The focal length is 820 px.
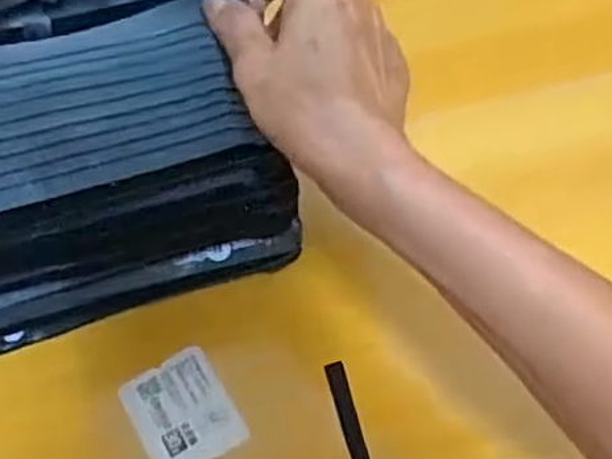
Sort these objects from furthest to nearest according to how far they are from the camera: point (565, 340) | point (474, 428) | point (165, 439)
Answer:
1. point (474, 428)
2. point (165, 439)
3. point (565, 340)

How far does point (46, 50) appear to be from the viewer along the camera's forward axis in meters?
0.376

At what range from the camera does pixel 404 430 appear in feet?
1.653

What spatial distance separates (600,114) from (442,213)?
0.808 feet

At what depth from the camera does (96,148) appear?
13.80 inches

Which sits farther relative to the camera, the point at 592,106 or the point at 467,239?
the point at 592,106

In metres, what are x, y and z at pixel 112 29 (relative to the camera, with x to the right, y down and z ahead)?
(-0.091, -0.094, 0.382)

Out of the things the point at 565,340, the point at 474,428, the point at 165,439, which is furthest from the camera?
the point at 474,428

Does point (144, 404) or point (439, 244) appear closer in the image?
point (439, 244)

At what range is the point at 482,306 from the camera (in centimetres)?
29.8

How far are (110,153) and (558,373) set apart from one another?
20.2 cm

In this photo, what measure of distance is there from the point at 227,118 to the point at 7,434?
20.3 centimetres

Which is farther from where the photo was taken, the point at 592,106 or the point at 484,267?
the point at 592,106

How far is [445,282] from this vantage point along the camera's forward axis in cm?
30.5

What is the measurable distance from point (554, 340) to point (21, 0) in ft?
0.936

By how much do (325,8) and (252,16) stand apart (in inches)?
1.56

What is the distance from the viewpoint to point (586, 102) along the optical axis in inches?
19.65

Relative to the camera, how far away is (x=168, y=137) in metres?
0.356

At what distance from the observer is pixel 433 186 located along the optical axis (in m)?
0.295

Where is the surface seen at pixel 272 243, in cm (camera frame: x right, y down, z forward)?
(-1.8, 0.7, 42.5)

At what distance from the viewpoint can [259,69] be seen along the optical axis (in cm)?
32.0

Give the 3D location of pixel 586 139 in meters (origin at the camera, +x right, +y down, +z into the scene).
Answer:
(0.171, -0.055, 0.501)

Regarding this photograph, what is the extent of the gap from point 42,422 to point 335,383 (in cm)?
15.6
